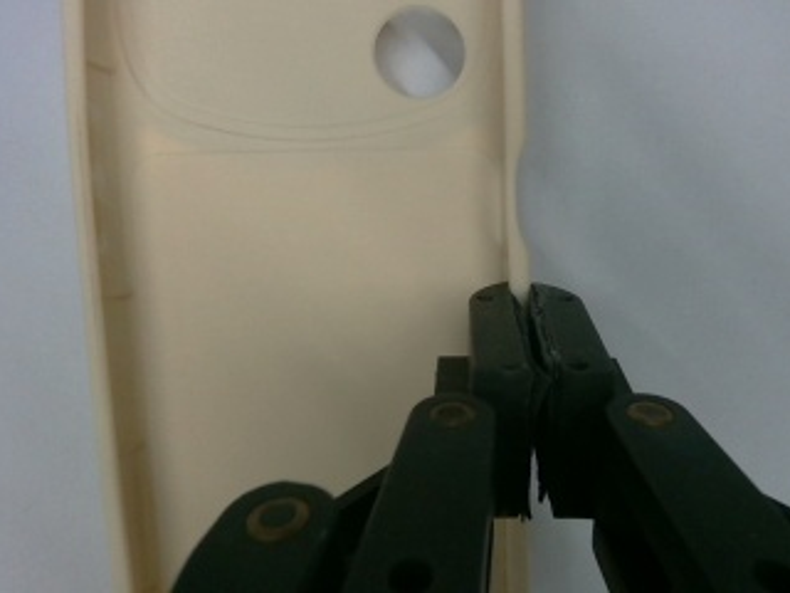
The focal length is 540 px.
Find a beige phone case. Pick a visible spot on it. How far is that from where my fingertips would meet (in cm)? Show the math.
Where the fingertips would meet: at (518, 327), depth ≈ 11.2 cm
Beige phone case: at (299, 203), depth ≈ 9.4 cm
Forward = object depth − fingertip depth = 9.4 − 11.2 = -1.8 cm
Right of the fingertips ≈ -4.0 cm
Down from the fingertips ≈ -2.3 cm
Distance = √(forward² + right² + down²) = √((-1.8)² + (-4.0)² + (-2.3)²) = 5.0 cm
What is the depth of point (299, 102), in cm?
9.2
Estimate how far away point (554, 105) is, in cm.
11.5
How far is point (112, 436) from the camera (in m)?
0.094
